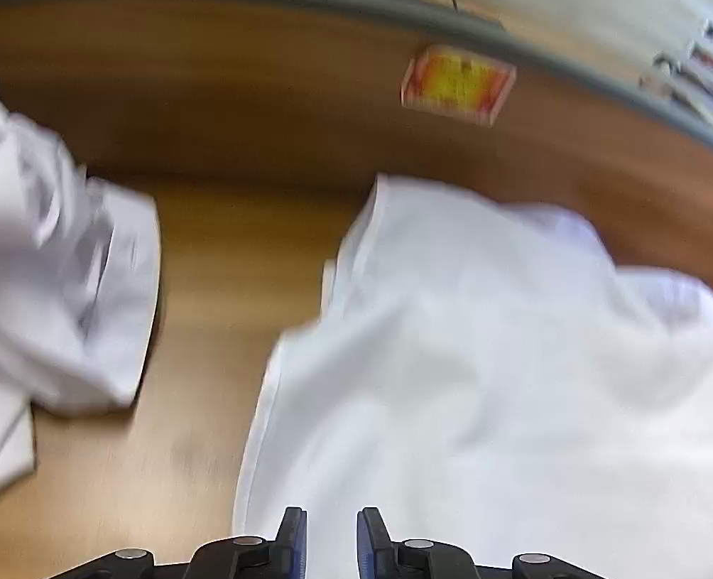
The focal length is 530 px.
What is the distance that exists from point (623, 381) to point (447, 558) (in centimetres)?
21.2

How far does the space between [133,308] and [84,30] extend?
0.16 meters

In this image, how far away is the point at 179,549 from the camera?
192mm

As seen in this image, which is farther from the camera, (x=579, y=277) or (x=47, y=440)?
(x=579, y=277)

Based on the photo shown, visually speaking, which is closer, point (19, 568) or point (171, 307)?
point (19, 568)

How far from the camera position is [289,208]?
0.34 metres

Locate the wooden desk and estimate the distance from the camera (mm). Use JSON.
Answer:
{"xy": [205, 337], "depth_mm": 260}

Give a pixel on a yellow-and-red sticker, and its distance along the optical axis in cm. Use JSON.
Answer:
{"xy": [455, 84], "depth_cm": 29.9}

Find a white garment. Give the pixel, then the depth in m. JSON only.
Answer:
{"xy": [518, 406], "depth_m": 0.247}

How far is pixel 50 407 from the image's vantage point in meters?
0.21

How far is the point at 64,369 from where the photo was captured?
19.8 centimetres

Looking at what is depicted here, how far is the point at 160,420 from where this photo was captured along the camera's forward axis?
226 millimetres

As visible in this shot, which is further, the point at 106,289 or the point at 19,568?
the point at 106,289

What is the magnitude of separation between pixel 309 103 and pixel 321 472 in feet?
0.68

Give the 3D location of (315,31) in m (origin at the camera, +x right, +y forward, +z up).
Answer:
(-0.021, 0.267, 0.142)

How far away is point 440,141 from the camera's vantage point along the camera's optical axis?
1.084 feet

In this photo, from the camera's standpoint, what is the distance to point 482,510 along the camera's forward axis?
0.725ft

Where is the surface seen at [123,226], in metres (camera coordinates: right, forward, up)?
(-0.110, 0.238, 0.033)

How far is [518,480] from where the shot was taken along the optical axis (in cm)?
23.2

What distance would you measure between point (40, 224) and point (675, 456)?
1.060ft
